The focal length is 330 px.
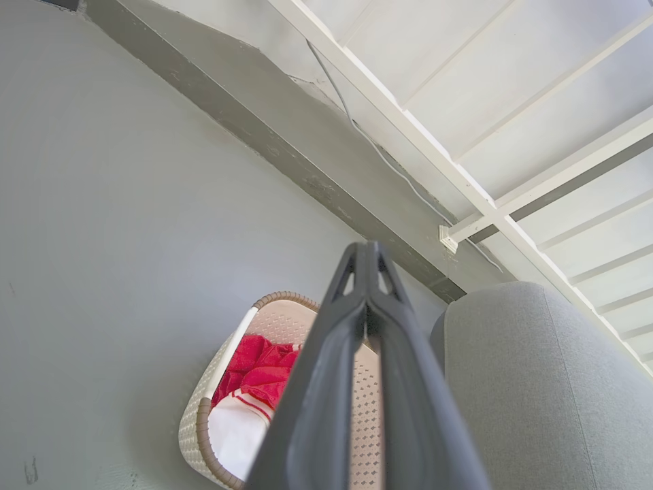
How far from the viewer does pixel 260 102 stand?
71.9 centimetres

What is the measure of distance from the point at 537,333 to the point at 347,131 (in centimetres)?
67.0

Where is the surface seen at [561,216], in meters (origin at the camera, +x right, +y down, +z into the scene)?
(0.744, -0.091, 0.981)

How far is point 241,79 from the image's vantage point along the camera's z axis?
2.330ft

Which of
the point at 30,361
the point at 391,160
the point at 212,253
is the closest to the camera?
the point at 30,361

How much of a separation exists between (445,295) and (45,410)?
840 millimetres

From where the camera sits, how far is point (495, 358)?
55.4 cm

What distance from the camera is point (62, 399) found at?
0.37 metres

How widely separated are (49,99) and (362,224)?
61.9cm

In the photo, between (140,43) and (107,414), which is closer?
(107,414)

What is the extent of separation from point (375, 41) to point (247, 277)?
57.5 cm

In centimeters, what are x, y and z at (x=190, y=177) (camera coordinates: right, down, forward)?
(-24.1, -12.2, 60.3)

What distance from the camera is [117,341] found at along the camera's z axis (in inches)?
16.71

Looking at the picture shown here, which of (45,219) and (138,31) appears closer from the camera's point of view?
(45,219)

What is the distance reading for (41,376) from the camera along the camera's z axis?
0.37m

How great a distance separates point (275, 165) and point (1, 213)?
0.46 meters

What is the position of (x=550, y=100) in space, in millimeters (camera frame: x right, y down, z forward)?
(505, -327, 689)

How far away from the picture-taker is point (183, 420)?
1.280 feet

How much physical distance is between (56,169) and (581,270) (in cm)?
126.8

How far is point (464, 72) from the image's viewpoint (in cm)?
69.6

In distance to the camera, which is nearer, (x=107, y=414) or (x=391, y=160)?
(x=107, y=414)

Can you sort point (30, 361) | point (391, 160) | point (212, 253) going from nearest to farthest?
1. point (30, 361)
2. point (212, 253)
3. point (391, 160)

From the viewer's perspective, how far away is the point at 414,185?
1.01 m
